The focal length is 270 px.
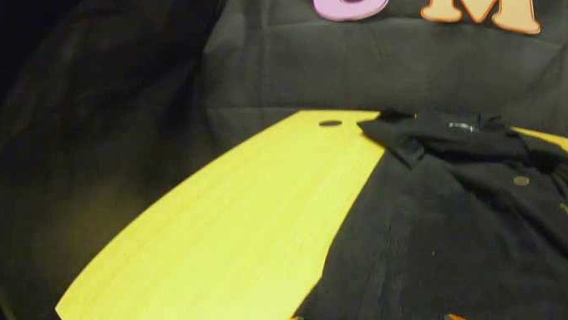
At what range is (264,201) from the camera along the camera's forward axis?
293 millimetres

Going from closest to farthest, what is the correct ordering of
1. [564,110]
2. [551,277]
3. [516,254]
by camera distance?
[551,277] < [516,254] < [564,110]

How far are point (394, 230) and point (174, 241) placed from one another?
0.216m

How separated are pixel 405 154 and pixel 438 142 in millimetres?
54

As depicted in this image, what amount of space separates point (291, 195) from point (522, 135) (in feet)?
1.152

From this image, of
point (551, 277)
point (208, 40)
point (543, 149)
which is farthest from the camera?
point (208, 40)

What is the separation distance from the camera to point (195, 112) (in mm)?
914

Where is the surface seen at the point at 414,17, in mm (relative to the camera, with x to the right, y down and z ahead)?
(297, -467, 571)

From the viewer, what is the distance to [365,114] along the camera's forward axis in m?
0.625

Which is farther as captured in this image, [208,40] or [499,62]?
[208,40]

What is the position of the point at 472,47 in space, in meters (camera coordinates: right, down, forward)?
(0.438, -0.372, 0.509)

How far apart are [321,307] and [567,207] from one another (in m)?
0.275

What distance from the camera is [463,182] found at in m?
0.230

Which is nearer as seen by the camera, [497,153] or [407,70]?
[497,153]

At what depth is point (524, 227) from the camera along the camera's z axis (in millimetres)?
149

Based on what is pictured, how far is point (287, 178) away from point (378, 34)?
0.581 m

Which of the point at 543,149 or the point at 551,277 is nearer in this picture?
the point at 551,277

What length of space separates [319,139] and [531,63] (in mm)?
612

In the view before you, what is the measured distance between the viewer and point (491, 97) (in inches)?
20.64

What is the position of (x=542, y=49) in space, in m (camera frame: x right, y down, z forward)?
(0.608, -0.401, 0.393)

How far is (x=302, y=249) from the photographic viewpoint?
0.683 ft

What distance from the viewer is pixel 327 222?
0.237m

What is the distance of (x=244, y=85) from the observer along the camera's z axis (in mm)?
928
